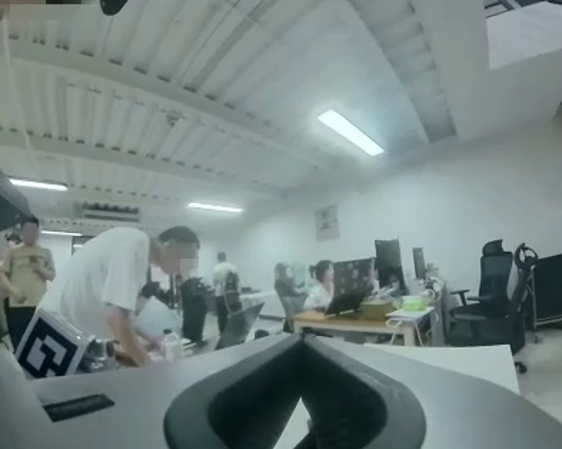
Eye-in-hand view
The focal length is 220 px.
The estimated depth of point (435, 249) from the camera is 2.8 meters.
From the lens, point (418, 155) is about 3.1 meters away.
From the viewpoint of this photo, point (475, 198) is 2.4 meters away.
Relative to point (311, 321), point (366, 109) is further back by 0.9 meters.
Measured from the camera, point (305, 86) is 2.2 meters away.
Looking through the camera, point (444, 117) is about 2.6 meters away.
